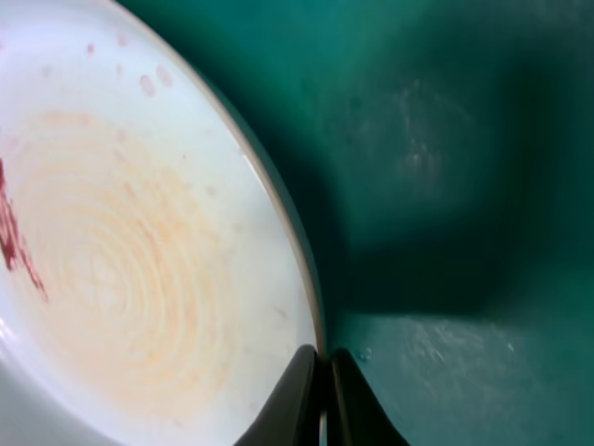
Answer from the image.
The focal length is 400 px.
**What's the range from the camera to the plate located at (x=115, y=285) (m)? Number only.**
0.135

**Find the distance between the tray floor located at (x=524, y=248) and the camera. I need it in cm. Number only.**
8.8

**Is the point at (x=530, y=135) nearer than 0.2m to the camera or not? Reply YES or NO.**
YES

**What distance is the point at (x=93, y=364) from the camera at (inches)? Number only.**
6.0

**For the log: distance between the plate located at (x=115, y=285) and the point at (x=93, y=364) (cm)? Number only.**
3.9

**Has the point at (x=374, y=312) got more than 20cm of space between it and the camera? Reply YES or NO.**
NO

